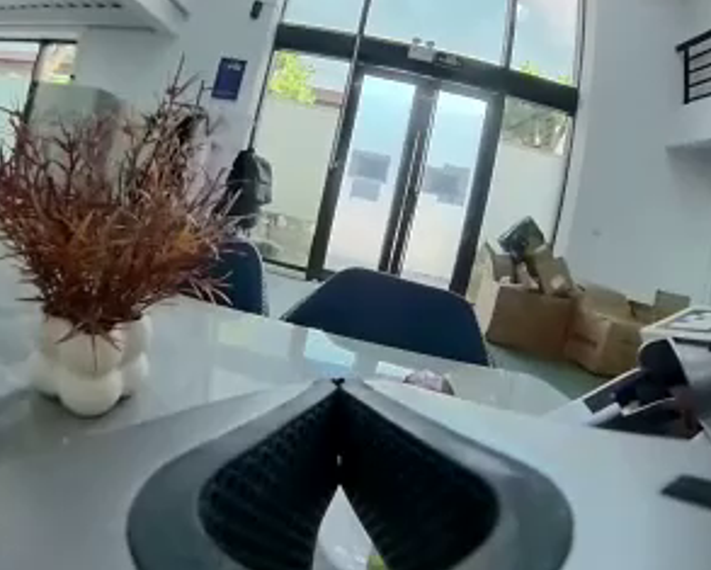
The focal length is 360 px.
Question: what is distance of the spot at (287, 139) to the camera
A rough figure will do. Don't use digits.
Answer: three hundred sixty-three centimetres

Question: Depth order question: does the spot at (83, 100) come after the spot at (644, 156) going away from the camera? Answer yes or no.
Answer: no

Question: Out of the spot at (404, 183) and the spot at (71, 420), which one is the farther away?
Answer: the spot at (404, 183)

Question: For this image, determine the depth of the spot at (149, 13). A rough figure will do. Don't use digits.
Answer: two hundred fifty-seven centimetres

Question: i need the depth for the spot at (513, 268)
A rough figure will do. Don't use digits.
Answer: three hundred thirty centimetres

